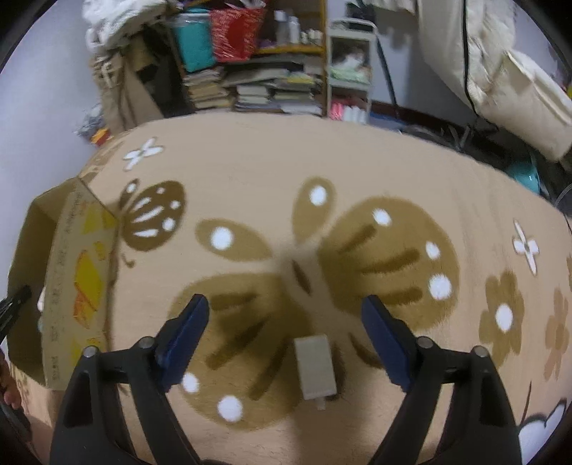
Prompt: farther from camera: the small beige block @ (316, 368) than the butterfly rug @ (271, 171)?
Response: no

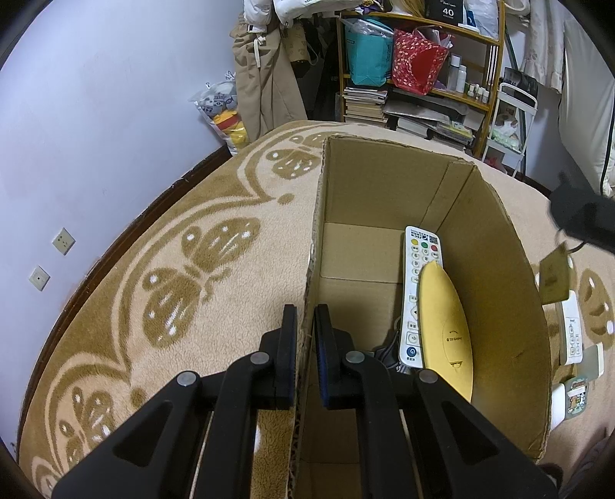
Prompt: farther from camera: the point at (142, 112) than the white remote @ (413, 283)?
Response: yes

